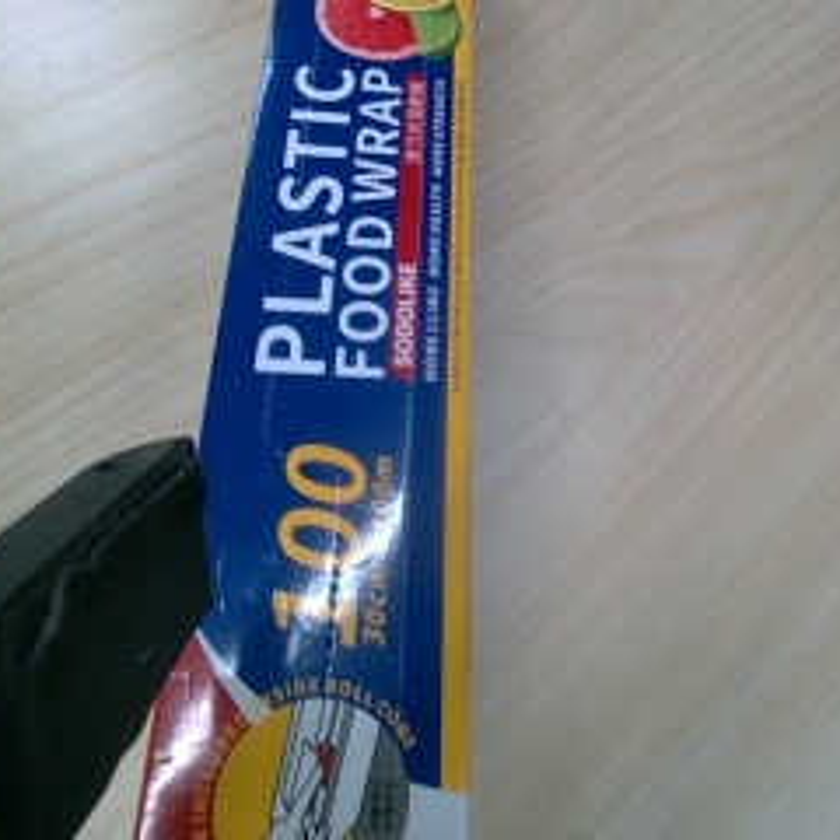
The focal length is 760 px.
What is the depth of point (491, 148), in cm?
25.0
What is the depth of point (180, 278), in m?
0.212
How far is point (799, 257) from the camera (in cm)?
25.2
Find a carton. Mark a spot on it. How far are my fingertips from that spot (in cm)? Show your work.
Where the fingertips would meet: pixel (534, 470), depth ≈ 11.4 cm
Carton: pixel (313, 708), depth ≈ 12.2 cm
Ahead = object depth − fingertip depth = 12.2 − 11.4 = 0.8 cm
Right of the fingertips ≈ -3.5 cm
Down from the fingertips ≈ 3.9 cm
Total distance = √(ahead² + right² + down²) = √(0.8² + (-3.5)² + 3.9²) = 5.3 cm
